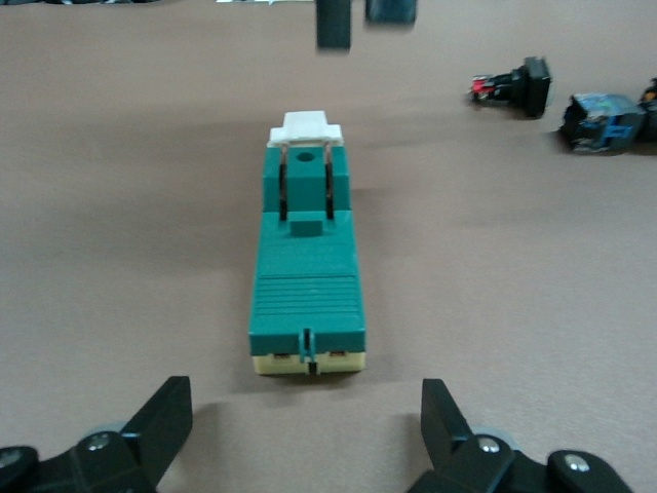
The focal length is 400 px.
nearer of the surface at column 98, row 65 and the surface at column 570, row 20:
the surface at column 98, row 65
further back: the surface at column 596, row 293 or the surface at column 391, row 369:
the surface at column 596, row 293
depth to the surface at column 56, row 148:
0.289 m
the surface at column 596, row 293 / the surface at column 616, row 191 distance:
0.101 m
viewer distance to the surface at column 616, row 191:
0.254 m
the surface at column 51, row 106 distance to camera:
0.341 m
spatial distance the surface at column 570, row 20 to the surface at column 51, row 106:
0.637 m
